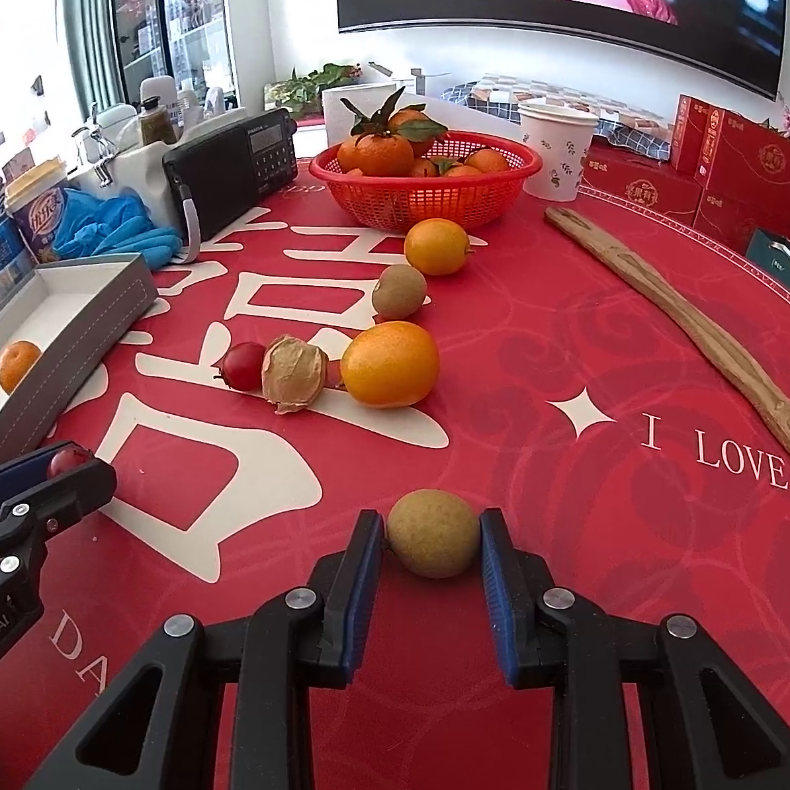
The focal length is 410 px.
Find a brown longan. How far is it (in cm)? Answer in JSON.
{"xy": [434, 541], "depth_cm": 10.4}
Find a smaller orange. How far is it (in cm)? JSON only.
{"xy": [437, 247], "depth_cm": 20.4}
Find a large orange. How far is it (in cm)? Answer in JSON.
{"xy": [389, 364], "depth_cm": 14.3}
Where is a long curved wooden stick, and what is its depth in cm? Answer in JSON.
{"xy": [758, 394], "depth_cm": 15.6}
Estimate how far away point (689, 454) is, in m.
0.146
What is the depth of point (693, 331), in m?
0.189
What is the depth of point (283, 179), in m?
0.348
